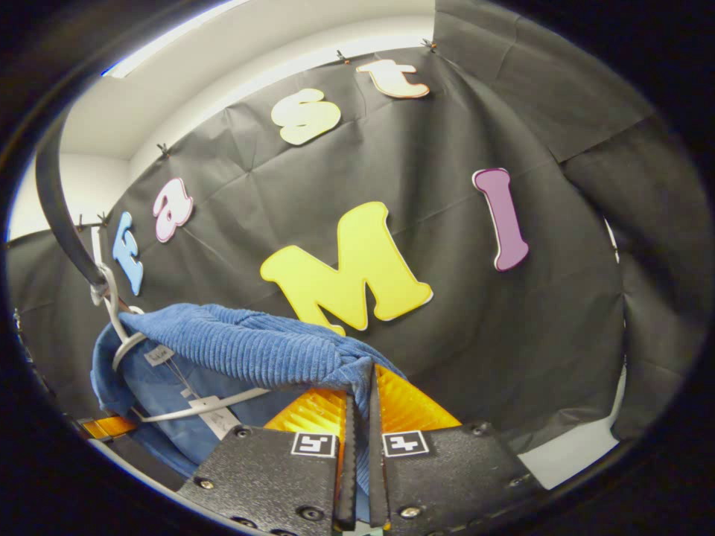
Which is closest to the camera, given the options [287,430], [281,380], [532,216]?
[287,430]

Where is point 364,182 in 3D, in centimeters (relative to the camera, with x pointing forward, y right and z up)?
(54.3, 1.7, 23.6)

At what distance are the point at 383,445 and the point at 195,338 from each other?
0.121 meters

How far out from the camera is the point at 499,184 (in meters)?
0.523

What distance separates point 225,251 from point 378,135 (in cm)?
54.3

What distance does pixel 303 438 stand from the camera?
60 millimetres

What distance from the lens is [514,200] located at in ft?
1.730

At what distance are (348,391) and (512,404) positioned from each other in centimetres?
86.2

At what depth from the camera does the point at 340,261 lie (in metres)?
0.534

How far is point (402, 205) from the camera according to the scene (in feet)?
1.741

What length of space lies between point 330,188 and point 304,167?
0.104 meters

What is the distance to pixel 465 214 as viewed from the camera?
1.727 feet

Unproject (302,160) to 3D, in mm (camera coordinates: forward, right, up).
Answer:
(563, -147, 325)

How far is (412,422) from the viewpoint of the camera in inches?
3.01

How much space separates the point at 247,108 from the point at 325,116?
0.327 m

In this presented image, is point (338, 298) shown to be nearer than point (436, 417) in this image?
No

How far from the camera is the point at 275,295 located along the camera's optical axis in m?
0.560

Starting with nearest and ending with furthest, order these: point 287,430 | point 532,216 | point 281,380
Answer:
point 287,430 → point 281,380 → point 532,216

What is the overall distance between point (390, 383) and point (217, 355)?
0.098 metres

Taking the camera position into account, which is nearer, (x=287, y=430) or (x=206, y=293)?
(x=287, y=430)

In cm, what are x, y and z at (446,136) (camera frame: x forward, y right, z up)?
(52.9, 24.2, 41.2)

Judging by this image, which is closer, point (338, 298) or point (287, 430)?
point (287, 430)

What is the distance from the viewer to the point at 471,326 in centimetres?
53.6
